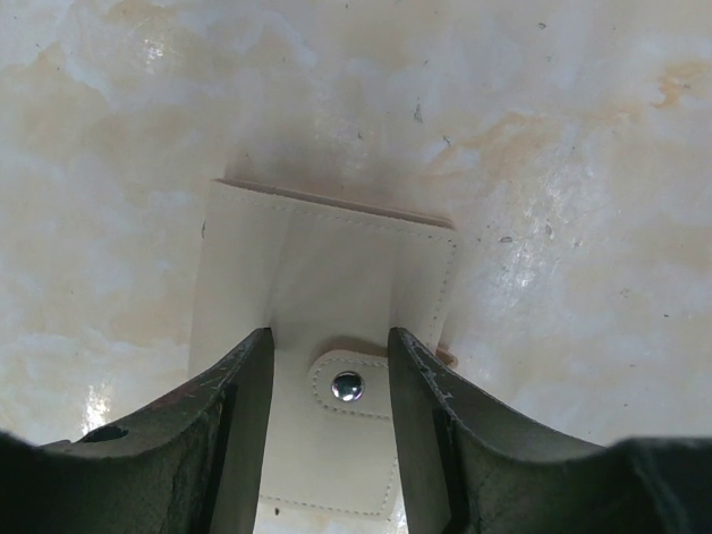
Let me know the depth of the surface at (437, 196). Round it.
0.15 metres

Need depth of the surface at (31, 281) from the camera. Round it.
0.17 metres

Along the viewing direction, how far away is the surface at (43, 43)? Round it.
0.15 metres

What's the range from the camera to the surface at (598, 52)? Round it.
0.14 metres

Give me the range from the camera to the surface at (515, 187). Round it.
0.15 metres

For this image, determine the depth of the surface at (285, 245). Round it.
0.15 metres

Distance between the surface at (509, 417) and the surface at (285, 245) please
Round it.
0.09 metres

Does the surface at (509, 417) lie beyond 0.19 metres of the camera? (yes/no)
no

